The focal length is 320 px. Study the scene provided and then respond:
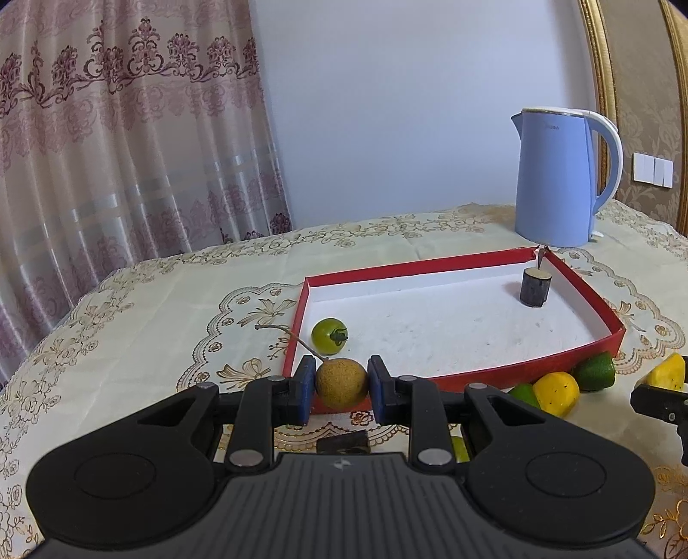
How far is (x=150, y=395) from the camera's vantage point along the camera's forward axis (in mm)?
280

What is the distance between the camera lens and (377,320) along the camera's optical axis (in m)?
0.344

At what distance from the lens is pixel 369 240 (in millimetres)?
560

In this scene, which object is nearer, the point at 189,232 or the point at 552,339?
the point at 552,339

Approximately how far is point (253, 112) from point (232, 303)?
1070mm

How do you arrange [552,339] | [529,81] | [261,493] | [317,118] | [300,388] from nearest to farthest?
[261,493] < [300,388] < [552,339] < [529,81] < [317,118]

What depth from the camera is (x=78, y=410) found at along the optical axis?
10.06 inches

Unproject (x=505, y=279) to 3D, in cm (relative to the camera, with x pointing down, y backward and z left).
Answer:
(-0.8, -37.4, -20.9)

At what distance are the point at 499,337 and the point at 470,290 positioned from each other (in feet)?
0.296

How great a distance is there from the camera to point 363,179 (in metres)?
1.222

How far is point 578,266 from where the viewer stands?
1.250 feet

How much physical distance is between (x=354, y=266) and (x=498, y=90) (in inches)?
35.99

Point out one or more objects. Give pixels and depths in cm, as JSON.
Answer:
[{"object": "green tomato", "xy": [329, 333], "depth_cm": 29.2}, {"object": "red tray", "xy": [516, 372], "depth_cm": 21.5}, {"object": "small round brown fruit", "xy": [341, 379], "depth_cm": 12.5}]

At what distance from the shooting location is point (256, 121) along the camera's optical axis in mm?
1188

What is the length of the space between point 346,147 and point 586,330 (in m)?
1.110

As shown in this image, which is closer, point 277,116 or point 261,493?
point 261,493

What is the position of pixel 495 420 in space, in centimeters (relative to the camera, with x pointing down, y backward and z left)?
(3.5, -7.1, -4.0)

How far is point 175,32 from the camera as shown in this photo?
0.717 meters
